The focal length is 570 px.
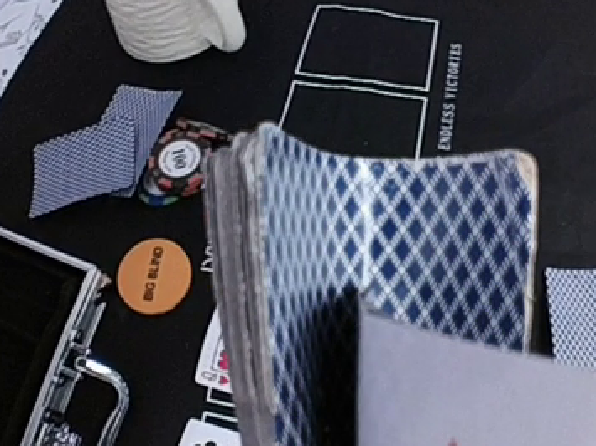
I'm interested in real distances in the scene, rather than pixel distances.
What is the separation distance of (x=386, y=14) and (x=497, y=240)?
0.384 meters

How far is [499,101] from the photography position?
1.219 ft

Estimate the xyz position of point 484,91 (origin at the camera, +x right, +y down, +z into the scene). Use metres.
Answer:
(0.129, -0.092, 0.376)

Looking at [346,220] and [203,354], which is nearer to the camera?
[346,220]

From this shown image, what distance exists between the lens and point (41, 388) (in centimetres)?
29.2

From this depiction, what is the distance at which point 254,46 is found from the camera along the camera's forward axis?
416 mm

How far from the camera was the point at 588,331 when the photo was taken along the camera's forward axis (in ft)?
0.959

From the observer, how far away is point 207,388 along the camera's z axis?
314 mm

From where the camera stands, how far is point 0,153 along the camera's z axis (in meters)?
0.404

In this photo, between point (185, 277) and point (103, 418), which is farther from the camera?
point (185, 277)

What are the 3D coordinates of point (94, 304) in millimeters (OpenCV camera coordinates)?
(-124, 49, 332)

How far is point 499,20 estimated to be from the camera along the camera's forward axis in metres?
0.404

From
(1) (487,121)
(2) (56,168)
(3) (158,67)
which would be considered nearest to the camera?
(1) (487,121)

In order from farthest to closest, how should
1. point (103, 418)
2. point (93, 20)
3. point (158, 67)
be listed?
point (93, 20) → point (158, 67) → point (103, 418)

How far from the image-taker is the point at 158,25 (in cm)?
38.3

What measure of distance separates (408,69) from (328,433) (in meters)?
0.355

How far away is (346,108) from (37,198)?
0.744ft

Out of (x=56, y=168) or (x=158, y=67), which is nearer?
(x=56, y=168)

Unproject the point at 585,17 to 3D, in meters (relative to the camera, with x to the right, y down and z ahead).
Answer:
(0.228, -0.166, 0.398)

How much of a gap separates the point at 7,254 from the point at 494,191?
1.122 ft

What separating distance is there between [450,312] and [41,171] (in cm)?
38.0

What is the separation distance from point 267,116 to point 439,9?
161 millimetres

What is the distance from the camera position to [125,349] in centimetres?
32.9
